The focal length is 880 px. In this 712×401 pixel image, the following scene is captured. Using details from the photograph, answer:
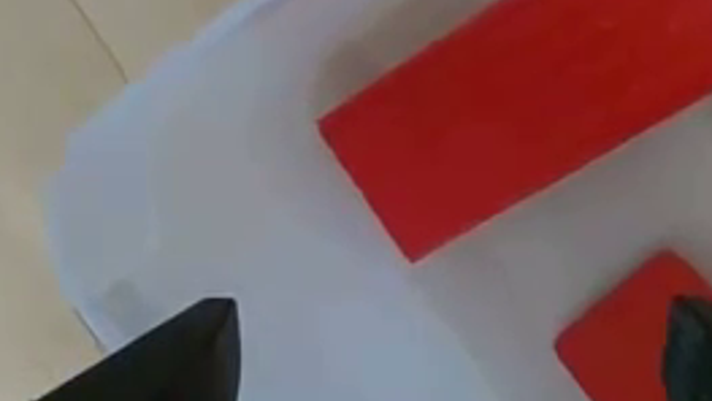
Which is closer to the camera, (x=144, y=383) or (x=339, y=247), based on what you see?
(x=144, y=383)

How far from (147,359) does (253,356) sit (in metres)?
0.101

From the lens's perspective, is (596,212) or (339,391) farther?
(339,391)

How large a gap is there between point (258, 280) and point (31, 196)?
5.2cm

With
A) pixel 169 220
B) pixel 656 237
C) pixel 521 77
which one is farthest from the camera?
pixel 169 220

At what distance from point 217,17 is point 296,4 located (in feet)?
0.051

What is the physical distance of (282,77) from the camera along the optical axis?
0.164 m

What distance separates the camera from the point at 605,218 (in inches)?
6.17

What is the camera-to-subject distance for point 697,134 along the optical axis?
0.148 meters

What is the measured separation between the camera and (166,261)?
183 millimetres

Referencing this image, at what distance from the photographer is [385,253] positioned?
0.170m

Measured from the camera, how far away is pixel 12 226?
18.9 cm

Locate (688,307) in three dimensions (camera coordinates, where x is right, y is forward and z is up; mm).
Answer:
(39, 101, -12)

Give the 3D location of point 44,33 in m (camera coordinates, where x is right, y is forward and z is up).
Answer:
(-0.061, 0.173, 0.033)

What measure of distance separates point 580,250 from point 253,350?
71 millimetres

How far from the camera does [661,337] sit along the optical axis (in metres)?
0.151

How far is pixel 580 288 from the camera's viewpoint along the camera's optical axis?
0.162 m
